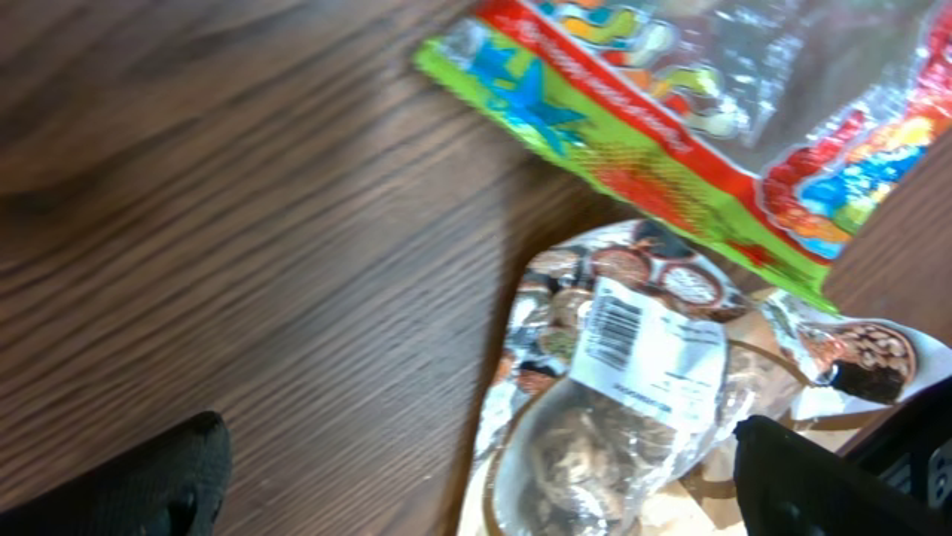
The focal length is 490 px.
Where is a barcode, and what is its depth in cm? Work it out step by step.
Location: (613, 325)
Opposite edges: (604, 361), (621, 301)
Apparent size = √((621 − 604)² + (361 − 301)²) = 62 px
Physical size ≈ 2.1 cm
Distance from the camera = focal length × physical size ÷ apparent size = 490 × 2.1 ÷ 62 = 16.6 cm
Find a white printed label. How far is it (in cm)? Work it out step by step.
Location: (649, 359)
Opposite edges: (584, 329), (720, 385)
Apparent size = √((720 − 584)² + (385 − 329)²) = 147 px
Physical size ≈ 4.8 cm
Distance from the camera = focal length × physical size ÷ apparent size = 490 × 4.8 ÷ 147 = 16.0 cm
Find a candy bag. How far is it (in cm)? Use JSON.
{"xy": [748, 113], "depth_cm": 11.4}
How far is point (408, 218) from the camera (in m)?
0.147
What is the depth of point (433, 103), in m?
0.137
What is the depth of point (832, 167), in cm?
11.5
